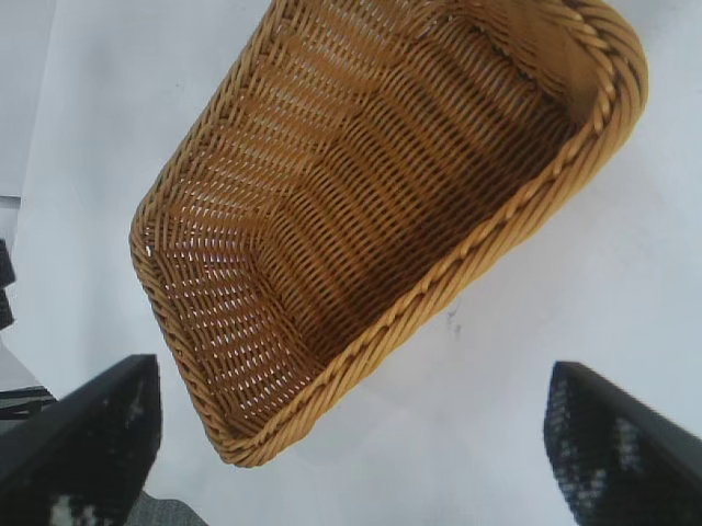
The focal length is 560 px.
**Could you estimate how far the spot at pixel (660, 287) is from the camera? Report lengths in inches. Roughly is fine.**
10 inches

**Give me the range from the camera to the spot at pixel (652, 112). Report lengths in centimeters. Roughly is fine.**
28 centimeters

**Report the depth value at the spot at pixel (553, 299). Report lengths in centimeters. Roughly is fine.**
29 centimeters

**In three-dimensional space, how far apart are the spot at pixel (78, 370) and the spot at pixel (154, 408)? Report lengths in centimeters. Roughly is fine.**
48 centimeters

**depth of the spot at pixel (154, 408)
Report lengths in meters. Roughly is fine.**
0.12 meters

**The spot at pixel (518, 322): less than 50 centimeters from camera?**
yes

